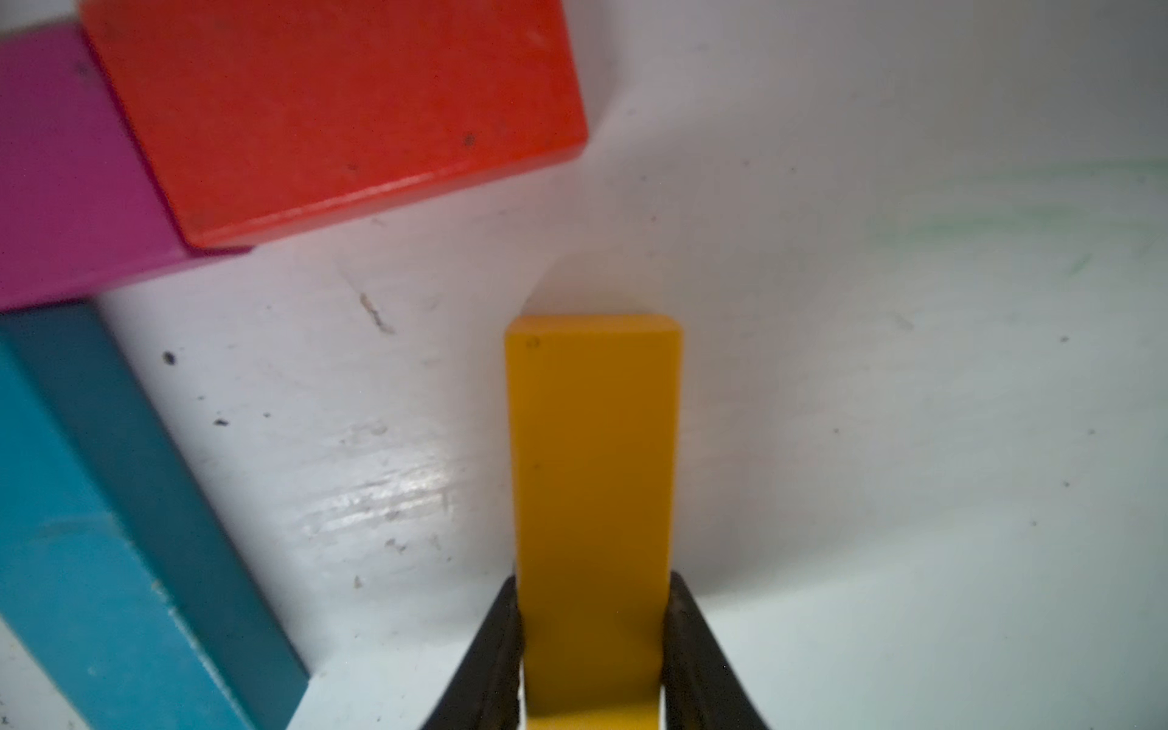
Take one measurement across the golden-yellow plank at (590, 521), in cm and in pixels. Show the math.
True size: about 2.7 cm
Edge pixels: (516, 521), (670, 521)
Size in the image = 670 - 516 = 154 px
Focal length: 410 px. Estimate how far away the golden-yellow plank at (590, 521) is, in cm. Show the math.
Depth = focal length * true size / size in the image = 410 * 2.7 / 154 = 7.2 cm
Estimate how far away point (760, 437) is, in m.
0.088
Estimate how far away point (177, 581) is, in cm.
7.4
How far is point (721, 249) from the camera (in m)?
0.077
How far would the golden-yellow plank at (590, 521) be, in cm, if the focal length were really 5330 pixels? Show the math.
Depth = focal length * true size / size in the image = 5330 * 2.7 / 154 = 93.4 cm
